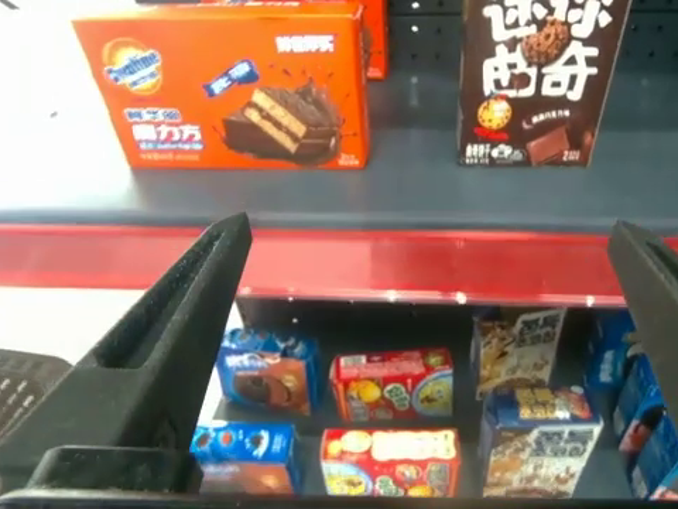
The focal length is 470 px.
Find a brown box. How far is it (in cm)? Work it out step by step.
Pixel: (538, 43)
Edge pixels: (461, 82), (609, 82)
Apparent span = 609 - 461 = 148 px
Actual span ~ 9.1 cm
Depth = focal length * actual span / apparent span = 470 * 9.1 / 148 = 28.9 cm
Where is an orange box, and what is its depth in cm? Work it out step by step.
Pixel: (230, 79)
Edge pixels: (98, 84), (365, 84)
Apparent span = 365 - 98 = 267 px
Actual span ~ 17.2 cm
Depth = focal length * actual span / apparent span = 470 * 17.2 / 267 = 30.3 cm
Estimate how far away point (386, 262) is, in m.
0.272
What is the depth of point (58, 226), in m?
0.281
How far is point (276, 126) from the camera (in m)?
0.302
